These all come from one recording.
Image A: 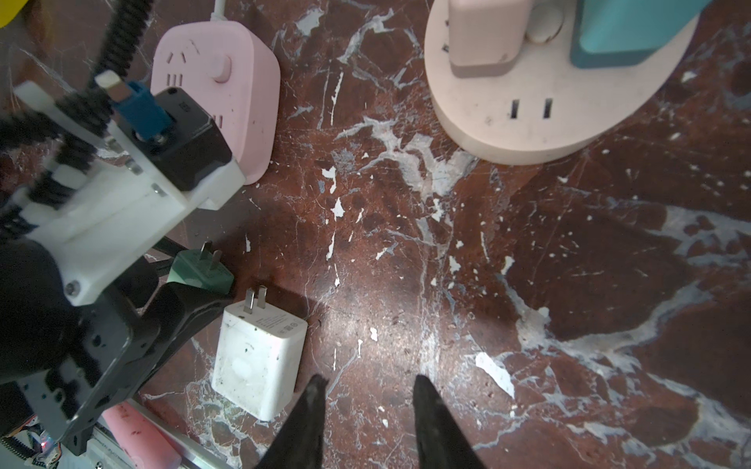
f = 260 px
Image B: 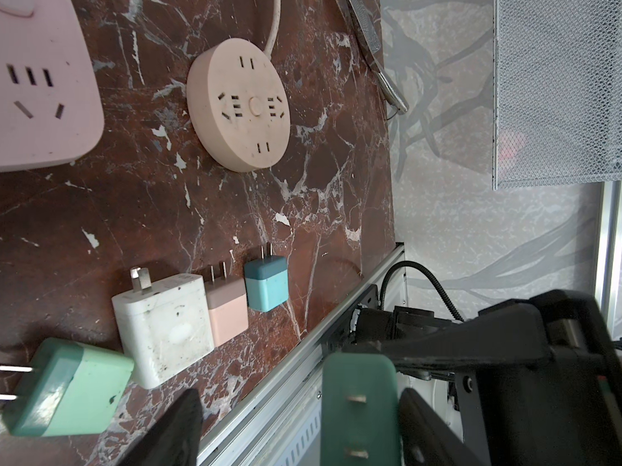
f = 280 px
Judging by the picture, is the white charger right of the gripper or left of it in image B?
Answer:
left
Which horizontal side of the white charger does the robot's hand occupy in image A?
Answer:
right
